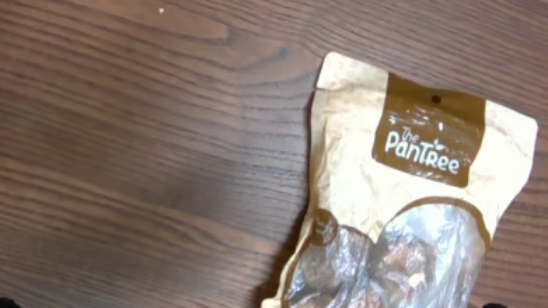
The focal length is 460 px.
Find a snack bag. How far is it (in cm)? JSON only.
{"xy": [423, 150], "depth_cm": 28.8}
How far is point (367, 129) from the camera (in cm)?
28.5
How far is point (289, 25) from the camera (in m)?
0.297
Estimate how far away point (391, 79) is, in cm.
30.0
